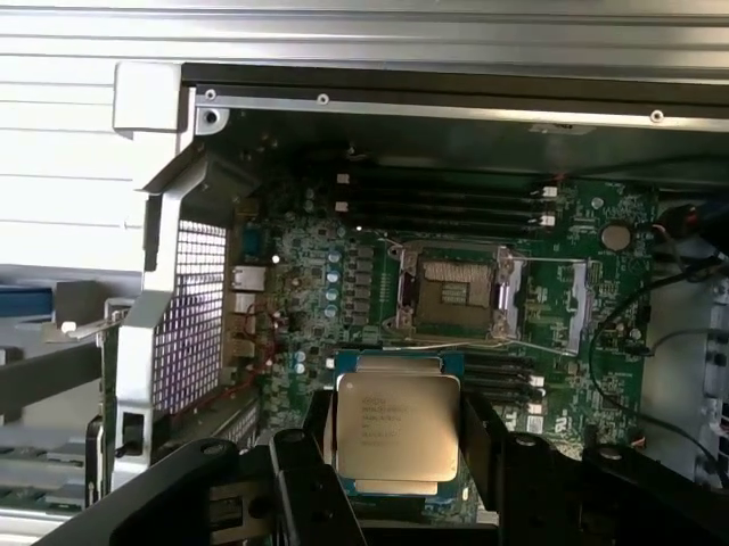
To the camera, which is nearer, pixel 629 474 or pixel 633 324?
pixel 629 474

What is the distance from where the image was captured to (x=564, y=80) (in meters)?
0.184

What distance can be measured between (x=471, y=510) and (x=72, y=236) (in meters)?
0.396

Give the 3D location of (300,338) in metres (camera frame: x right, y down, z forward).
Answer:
(-0.050, 0.047, 0.353)

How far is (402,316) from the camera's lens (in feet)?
1.118

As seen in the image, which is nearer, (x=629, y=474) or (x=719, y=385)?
(x=629, y=474)

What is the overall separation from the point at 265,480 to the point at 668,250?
36.2 cm

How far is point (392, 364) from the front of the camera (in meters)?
0.142

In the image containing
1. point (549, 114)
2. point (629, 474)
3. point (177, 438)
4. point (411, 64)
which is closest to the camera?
point (629, 474)

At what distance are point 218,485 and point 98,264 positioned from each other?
35.2 centimetres

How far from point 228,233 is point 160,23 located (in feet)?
0.681

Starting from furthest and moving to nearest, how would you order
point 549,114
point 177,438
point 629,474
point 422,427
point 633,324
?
point 633,324 → point 177,438 → point 549,114 → point 422,427 → point 629,474

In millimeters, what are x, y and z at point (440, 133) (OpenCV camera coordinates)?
(43, -82, 254)

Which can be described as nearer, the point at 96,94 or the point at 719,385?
the point at 719,385

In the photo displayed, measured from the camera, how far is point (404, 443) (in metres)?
0.135

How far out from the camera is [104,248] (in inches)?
14.87

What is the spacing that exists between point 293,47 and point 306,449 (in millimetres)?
357

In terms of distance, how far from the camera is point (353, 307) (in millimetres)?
346

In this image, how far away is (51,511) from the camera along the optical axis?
0.358m

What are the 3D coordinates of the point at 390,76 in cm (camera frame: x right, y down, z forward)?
(1.1, -8.6, 19.0)

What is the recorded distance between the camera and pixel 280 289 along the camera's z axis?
354 mm

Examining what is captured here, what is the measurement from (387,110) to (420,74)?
20mm

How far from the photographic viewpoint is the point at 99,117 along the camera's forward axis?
0.375 m
